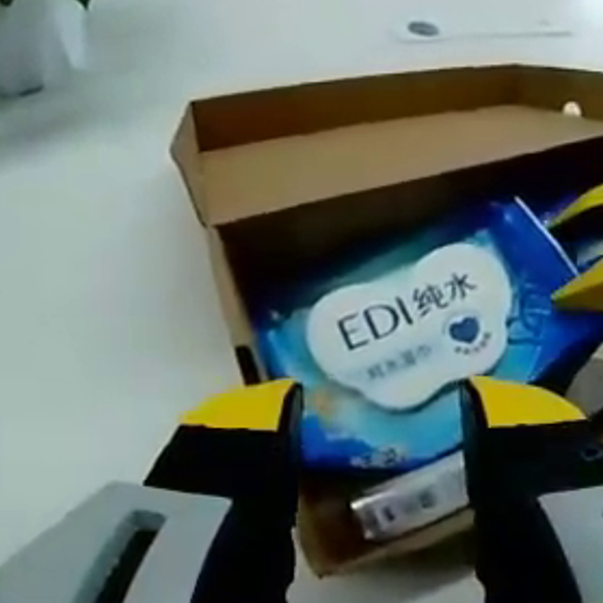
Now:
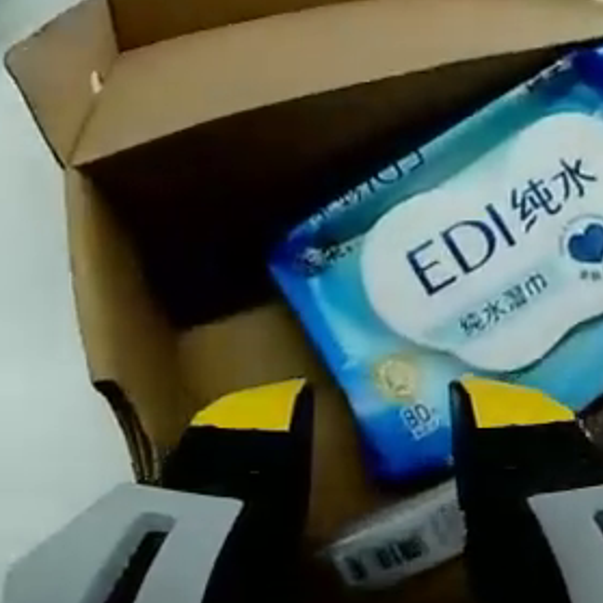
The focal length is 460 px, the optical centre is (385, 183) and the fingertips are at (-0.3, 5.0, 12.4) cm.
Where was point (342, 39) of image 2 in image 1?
[377, 153]
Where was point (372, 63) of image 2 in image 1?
[395, 170]
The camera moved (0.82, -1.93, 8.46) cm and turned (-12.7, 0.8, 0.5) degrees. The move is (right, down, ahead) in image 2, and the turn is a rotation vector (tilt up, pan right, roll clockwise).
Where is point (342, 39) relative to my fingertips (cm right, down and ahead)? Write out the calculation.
Match in image 1: (377, 153)
Lens distortion: small
Corrected for the turn = (377, 153) rotated by (12.7, -0.8, -0.5) degrees = (369, 47)
Parallax in x = 369 - 342 = 27 px
Pixels from centre = 369 - 385 = -16 px
Depth = (focal length · move right - pixels from centre · move ahead) / parallax = (460 · 0.82 - (-16) · 8.46) / 27 = (377.2 - (-135.36)) / 27 = 512.56 / 27 = 19.0 cm
Right of the camera ≈ -1.8 cm
Down from the camera ≈ -6.2 cm
From the fingertips = (right, down, depth) - fingertips = (-1.8, -6.2, 19.0) - (-0.3, 5.0, 12.4) = (-1.5, -11.2, 6.6) cm
Between the fingers? no
